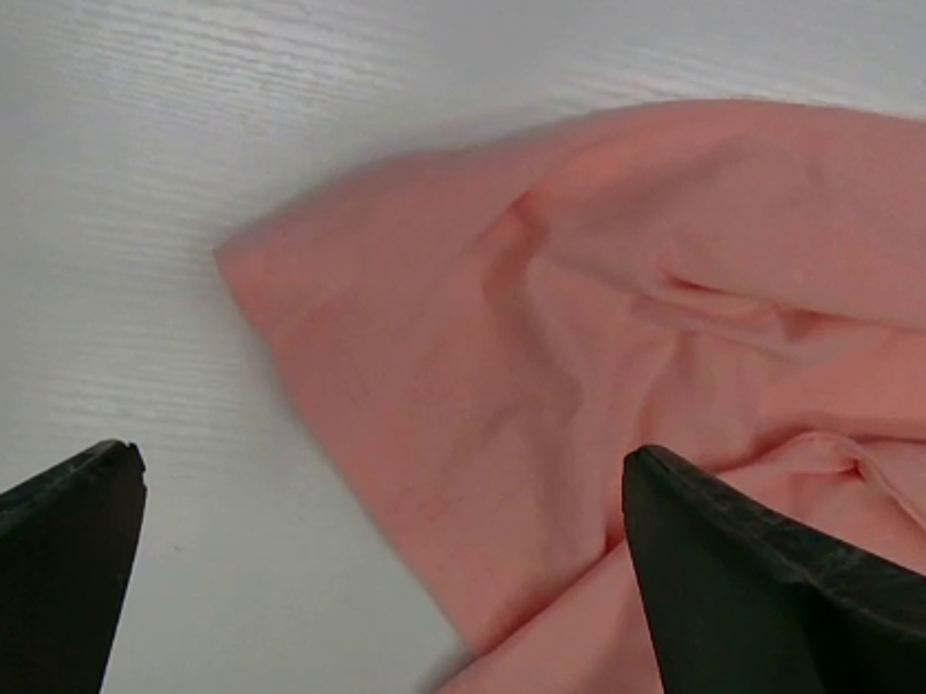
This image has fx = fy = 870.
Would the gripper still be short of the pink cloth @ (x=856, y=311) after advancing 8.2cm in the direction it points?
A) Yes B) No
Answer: A)
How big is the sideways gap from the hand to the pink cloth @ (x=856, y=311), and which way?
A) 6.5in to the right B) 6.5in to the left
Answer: A)
